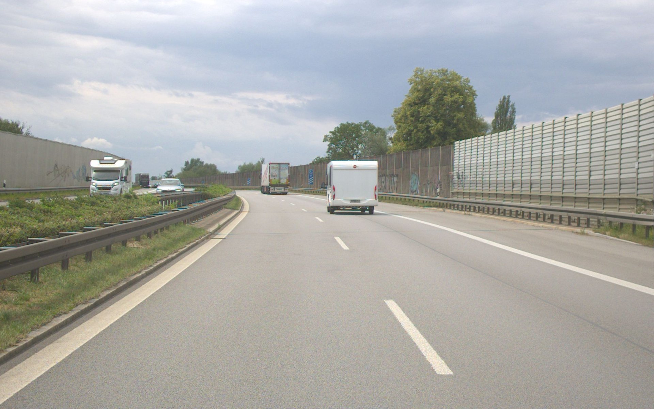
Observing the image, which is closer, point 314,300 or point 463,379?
point 463,379

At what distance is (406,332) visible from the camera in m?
12.3

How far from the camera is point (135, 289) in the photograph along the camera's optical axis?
1660cm

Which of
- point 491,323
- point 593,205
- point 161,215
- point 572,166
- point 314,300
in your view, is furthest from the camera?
point 572,166

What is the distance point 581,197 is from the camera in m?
45.9

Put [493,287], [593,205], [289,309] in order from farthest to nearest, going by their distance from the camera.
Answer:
1. [593,205]
2. [493,287]
3. [289,309]

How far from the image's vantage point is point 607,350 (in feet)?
36.5

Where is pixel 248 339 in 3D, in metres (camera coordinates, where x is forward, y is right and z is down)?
(11.62, -0.76, 1.38)

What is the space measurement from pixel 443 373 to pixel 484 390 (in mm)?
771

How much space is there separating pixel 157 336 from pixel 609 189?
107ft

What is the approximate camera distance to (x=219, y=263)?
22276mm

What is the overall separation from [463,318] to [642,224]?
76.9 feet

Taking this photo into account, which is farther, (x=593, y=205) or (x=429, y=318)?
(x=593, y=205)

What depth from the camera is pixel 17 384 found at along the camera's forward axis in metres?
8.90

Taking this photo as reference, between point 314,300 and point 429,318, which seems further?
point 314,300

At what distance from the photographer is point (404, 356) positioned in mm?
10642

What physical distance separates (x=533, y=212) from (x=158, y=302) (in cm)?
3662

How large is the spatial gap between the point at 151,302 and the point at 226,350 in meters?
4.27

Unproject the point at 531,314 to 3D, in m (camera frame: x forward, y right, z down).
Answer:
(14.13, 2.50, 1.37)

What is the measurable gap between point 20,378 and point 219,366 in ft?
5.51

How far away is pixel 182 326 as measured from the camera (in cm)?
1262

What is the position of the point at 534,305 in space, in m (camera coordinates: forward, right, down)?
(15.23, 2.74, 1.36)

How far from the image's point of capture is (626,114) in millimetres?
40257
